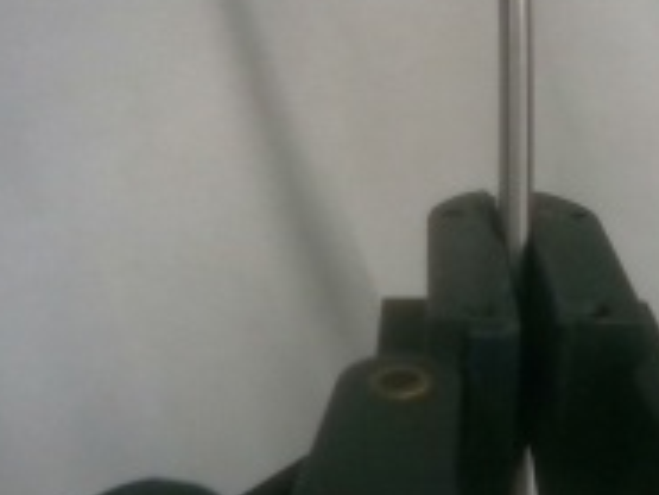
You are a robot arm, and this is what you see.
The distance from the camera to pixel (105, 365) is 5.0 in.
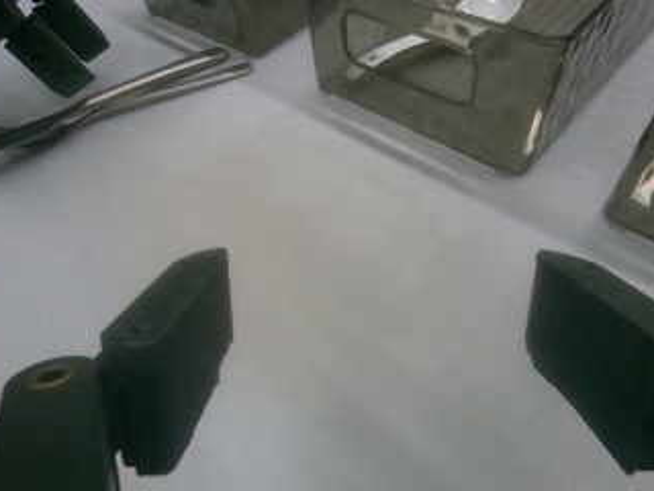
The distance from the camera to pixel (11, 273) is 9.0 in.
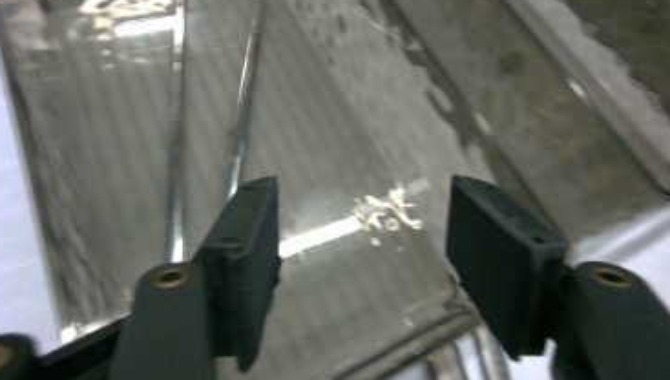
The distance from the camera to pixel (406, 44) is 11.1 in.
